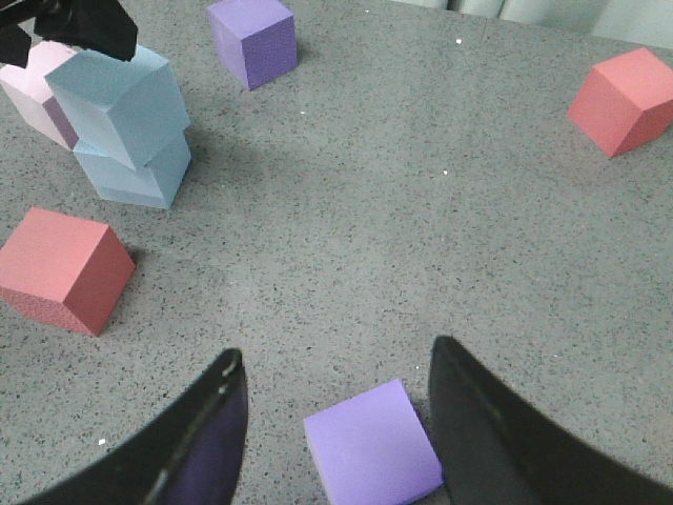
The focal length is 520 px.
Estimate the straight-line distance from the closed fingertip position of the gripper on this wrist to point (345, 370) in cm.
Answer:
26.1

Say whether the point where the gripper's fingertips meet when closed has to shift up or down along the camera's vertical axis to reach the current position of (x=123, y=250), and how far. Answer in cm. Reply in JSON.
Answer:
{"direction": "up", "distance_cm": 2.4}

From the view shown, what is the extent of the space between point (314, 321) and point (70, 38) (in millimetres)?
239

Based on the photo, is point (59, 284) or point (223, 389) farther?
point (59, 284)

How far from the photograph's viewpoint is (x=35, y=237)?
354mm

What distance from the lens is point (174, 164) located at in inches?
17.11

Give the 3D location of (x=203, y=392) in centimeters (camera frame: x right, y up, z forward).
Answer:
(-2.3, -2.7, 9.1)

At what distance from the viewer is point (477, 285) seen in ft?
1.336

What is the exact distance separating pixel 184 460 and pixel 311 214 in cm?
37.2

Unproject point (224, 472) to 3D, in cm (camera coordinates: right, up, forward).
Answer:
(-2.0, -4.2, 9.4)

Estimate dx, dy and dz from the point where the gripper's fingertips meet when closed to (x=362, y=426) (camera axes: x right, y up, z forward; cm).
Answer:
(1.3, -7.2, 17.4)

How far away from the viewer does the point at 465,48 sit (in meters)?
0.557

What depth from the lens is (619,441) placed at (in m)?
0.347

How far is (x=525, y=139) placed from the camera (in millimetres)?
489

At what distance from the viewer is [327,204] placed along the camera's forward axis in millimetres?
447

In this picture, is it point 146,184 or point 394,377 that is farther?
point 146,184

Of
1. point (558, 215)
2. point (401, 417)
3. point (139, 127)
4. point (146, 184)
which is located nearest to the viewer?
point (401, 417)

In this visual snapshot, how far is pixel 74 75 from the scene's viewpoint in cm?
34.8

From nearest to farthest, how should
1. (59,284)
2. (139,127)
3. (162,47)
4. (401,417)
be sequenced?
(401,417)
(59,284)
(139,127)
(162,47)

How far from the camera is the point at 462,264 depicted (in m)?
0.417

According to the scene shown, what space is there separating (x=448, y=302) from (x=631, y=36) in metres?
0.431

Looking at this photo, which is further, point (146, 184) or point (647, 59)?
point (647, 59)

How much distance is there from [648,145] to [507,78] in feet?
0.481

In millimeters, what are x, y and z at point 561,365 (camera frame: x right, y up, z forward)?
(163, -90, 374)

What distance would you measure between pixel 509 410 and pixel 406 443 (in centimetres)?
22.2

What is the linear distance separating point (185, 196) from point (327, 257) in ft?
0.449

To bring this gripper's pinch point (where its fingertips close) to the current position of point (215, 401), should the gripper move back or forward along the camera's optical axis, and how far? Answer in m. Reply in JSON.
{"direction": "back", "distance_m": 0.028}
